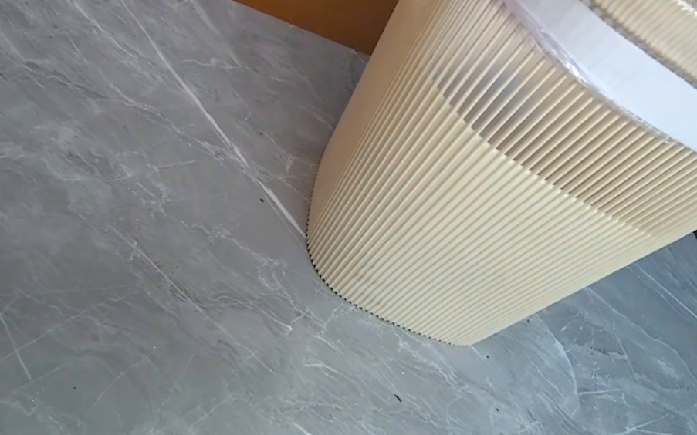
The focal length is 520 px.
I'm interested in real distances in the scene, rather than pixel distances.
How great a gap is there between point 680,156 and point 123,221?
0.352m

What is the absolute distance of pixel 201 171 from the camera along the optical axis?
434 mm

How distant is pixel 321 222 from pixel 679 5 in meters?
0.280

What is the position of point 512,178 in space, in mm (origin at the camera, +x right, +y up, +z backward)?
(92, 20, -291)

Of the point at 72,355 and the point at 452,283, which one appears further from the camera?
the point at 452,283

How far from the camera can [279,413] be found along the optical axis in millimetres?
358

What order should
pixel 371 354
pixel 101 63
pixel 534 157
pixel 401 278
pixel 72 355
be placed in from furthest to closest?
pixel 101 63 → pixel 371 354 → pixel 401 278 → pixel 72 355 → pixel 534 157

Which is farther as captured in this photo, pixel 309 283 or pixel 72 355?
pixel 309 283

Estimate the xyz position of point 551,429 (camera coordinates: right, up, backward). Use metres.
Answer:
(0.182, -0.177, -0.461)

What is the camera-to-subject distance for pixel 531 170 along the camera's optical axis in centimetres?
28.3

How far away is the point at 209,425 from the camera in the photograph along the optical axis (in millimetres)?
333

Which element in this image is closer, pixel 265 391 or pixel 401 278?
pixel 265 391

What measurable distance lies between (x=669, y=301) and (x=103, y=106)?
683 millimetres

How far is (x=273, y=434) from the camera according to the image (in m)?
0.348

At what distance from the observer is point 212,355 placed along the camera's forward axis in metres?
0.357

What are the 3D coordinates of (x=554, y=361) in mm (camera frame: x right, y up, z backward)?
(203, -133, -509)

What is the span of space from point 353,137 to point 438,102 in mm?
121

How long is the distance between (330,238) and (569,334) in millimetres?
294

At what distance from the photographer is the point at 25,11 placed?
0.438 meters

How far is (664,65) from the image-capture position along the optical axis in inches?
8.76

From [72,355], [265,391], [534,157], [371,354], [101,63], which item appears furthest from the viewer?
[101,63]

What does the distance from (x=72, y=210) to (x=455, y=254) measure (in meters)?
0.268

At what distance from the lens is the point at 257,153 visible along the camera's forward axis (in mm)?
473
